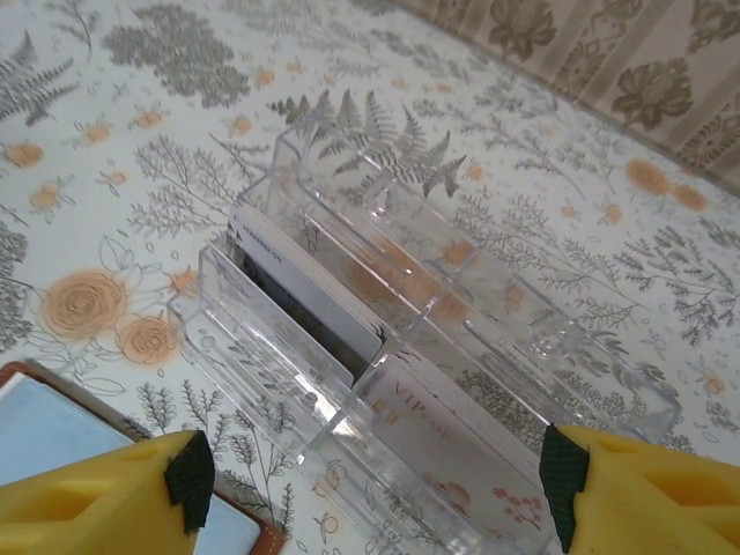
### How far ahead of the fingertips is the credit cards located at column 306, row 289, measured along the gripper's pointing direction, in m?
0.107 m

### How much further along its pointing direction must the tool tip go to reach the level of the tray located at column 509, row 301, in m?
0.195 m

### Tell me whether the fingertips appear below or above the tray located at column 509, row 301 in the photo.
Below

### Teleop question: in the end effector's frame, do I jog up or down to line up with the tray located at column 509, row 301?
Down

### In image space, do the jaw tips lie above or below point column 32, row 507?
Above

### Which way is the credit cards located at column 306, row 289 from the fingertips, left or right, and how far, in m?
Left 0.029 m

